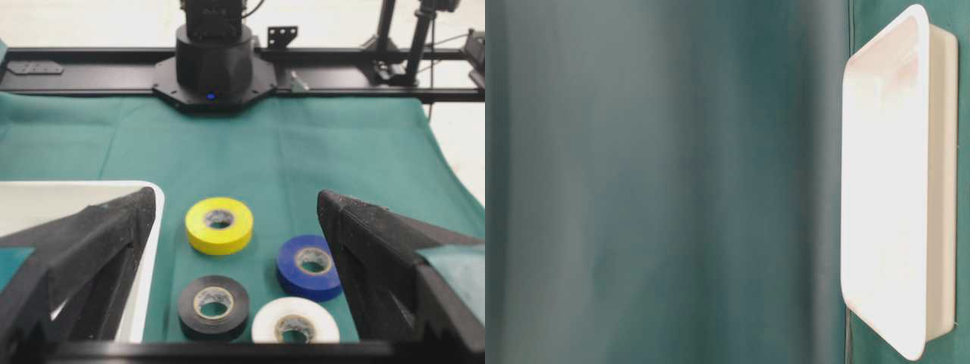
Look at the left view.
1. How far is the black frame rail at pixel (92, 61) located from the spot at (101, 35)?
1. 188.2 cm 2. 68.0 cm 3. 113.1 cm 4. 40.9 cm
1.
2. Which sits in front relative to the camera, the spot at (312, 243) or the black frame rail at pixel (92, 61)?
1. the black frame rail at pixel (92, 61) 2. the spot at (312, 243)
2.
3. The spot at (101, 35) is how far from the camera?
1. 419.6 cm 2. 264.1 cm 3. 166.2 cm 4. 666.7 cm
2.
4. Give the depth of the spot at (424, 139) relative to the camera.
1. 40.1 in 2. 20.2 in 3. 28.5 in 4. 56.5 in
3.
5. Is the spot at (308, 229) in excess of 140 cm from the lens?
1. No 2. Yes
1.
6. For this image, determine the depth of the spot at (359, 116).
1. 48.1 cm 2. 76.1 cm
2.
